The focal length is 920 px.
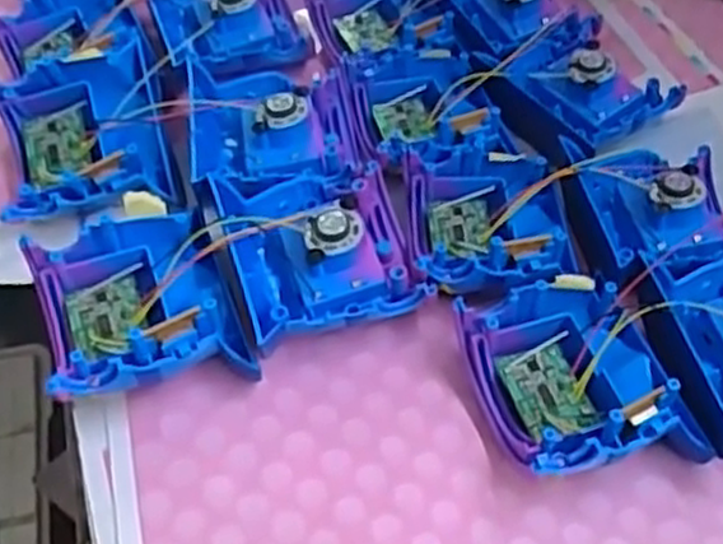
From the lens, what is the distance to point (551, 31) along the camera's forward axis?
536mm

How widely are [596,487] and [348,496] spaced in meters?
0.099

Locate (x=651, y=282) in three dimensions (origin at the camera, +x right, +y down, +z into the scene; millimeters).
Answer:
(126, 5, 393)

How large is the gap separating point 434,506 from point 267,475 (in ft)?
0.219

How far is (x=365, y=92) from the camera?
50.4cm

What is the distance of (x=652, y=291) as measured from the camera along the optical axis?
15.54 inches

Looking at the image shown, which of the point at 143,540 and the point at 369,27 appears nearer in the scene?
the point at 143,540

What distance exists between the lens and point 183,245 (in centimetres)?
40.5

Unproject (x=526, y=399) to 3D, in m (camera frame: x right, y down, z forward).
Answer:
(0.068, 0.052, 0.376)

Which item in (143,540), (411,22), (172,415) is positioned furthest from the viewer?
(411,22)

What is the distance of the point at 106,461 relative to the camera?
0.379 metres

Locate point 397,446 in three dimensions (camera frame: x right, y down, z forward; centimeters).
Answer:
(1.5, 7.1, 38.2)

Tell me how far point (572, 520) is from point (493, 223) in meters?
0.145

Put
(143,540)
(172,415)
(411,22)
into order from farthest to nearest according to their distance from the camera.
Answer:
(411,22)
(172,415)
(143,540)

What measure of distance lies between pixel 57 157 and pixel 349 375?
188 mm

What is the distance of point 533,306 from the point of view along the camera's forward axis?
0.393m

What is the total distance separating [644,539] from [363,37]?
0.333 metres

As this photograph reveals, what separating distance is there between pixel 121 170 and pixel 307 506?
7.22 inches

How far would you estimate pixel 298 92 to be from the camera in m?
0.466

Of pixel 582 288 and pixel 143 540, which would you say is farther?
pixel 582 288

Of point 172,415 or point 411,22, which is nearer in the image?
point 172,415

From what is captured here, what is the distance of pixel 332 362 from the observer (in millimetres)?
409

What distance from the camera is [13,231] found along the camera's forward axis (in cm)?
45.5
